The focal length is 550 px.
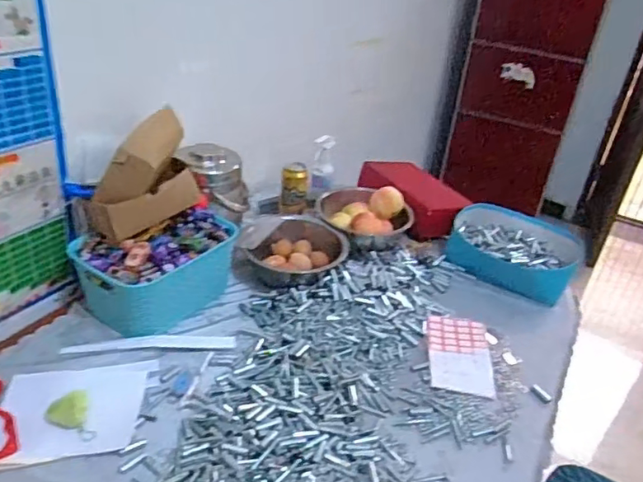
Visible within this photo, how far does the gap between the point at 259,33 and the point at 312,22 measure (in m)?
0.198

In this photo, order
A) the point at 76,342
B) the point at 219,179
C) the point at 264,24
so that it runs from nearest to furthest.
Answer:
the point at 76,342 < the point at 219,179 < the point at 264,24

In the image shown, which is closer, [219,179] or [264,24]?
[219,179]

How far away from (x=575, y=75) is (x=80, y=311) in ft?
7.414

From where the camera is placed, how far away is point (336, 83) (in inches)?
84.42

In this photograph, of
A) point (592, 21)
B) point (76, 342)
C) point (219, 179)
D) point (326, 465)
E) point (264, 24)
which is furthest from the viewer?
point (592, 21)

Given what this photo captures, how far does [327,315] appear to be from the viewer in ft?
3.553

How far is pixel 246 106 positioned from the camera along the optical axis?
202.4cm

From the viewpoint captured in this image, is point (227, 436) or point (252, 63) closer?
point (227, 436)

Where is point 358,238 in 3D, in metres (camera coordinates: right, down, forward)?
(0.088, -0.006, 1.292)

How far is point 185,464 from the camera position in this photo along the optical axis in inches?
30.82

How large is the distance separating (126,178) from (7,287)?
0.289 meters

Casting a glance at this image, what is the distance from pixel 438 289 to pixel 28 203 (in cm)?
85.1

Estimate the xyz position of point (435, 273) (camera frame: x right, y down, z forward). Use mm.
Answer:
(274, 79, 1303)

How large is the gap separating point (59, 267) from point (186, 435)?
0.438 m

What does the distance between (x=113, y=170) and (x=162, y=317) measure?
0.287 meters

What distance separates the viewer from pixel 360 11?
2031 mm

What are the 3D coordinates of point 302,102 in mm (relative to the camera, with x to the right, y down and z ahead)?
(-68, -528, 2121)

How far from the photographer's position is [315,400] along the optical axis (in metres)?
0.899

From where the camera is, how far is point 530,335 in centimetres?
126.4

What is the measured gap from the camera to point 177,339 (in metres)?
1.030

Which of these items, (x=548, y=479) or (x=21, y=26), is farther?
(x=548, y=479)

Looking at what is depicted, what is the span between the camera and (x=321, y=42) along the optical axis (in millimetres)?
2035
